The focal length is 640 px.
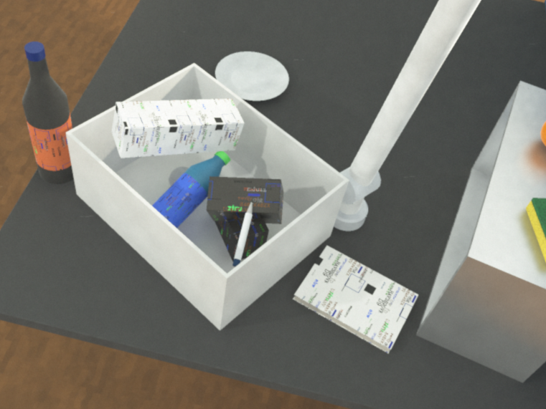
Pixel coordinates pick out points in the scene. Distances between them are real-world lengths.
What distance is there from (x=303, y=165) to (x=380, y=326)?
0.324 metres

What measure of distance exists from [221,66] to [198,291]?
0.641 m

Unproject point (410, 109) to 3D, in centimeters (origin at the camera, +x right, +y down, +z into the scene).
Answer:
(21.6, -14.9, 100.7)

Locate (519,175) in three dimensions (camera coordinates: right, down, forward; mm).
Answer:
(409, -48, 1066)

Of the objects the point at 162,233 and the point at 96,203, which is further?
the point at 96,203

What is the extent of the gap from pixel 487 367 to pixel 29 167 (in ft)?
6.080

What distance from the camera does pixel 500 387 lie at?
110.3 cm

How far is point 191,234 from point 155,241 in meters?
0.133

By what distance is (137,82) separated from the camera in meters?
1.461

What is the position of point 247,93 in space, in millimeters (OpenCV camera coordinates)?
(-59, -256, 1476)

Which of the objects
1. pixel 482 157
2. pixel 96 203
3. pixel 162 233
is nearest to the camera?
pixel 162 233

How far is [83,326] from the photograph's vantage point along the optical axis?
1.075m

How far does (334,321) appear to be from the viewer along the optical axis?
1.138m

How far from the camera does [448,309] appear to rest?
41.52 inches

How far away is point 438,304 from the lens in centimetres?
105.7

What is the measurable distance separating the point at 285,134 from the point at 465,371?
52.6 centimetres

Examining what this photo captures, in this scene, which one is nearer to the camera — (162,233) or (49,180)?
(162,233)

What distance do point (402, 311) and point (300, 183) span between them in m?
0.303

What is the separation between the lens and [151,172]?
4.258 ft

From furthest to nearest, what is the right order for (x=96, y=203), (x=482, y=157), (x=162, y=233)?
(x=482, y=157)
(x=96, y=203)
(x=162, y=233)

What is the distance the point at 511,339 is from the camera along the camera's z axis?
1.042 m

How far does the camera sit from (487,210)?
1.009m
